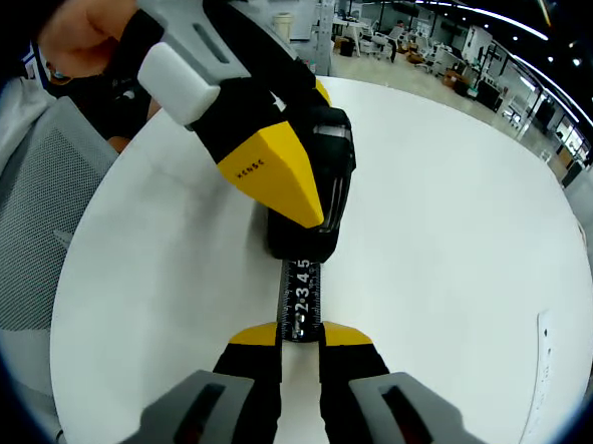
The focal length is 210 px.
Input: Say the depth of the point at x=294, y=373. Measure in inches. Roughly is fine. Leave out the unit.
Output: 4
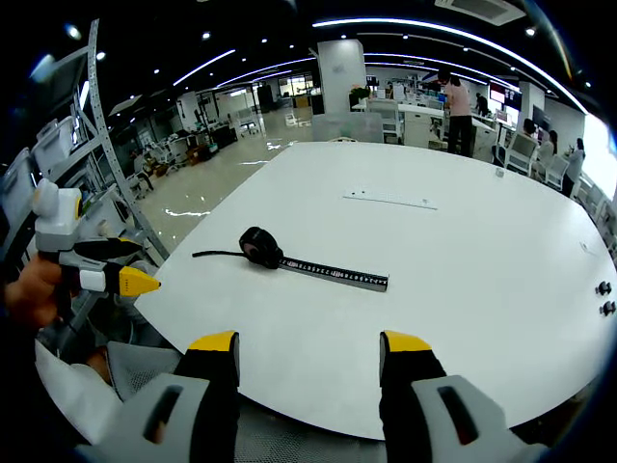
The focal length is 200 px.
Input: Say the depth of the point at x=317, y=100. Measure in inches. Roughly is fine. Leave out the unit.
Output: 196
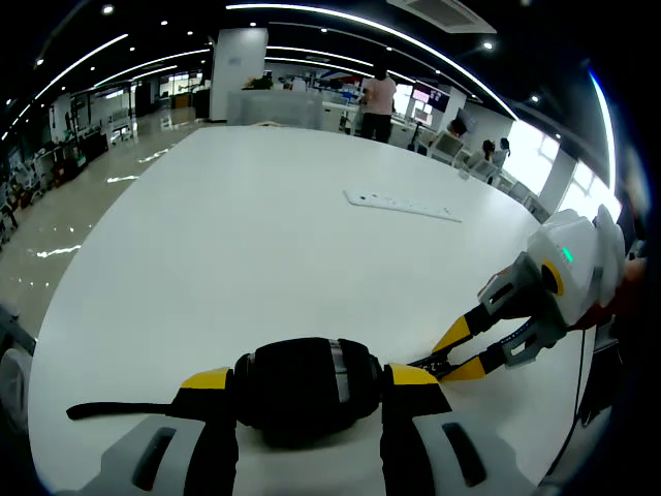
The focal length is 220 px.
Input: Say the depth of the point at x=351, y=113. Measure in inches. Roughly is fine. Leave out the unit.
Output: 108
